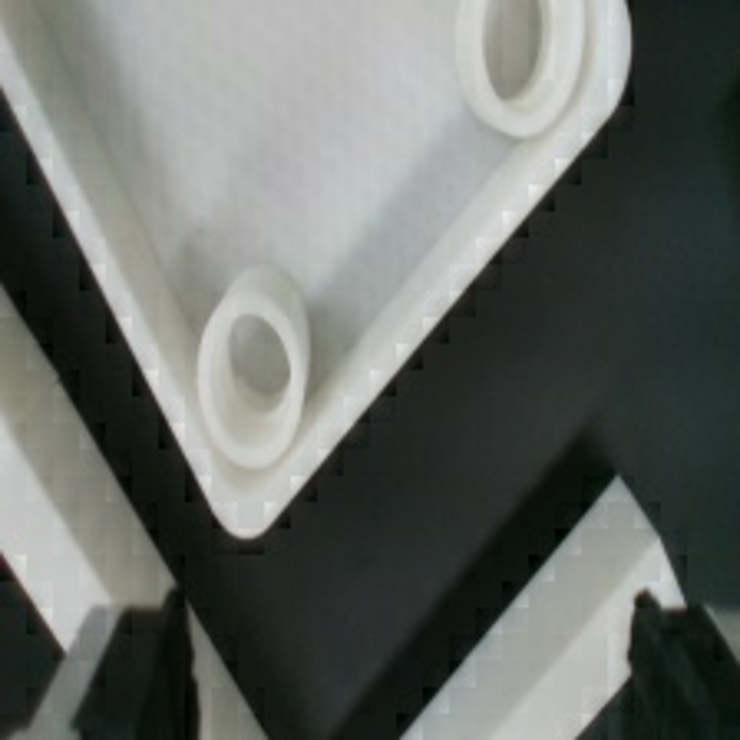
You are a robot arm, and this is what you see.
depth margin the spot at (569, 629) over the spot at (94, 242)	2.8cm
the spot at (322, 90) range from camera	17.6cm
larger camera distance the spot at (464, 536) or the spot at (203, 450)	the spot at (464, 536)
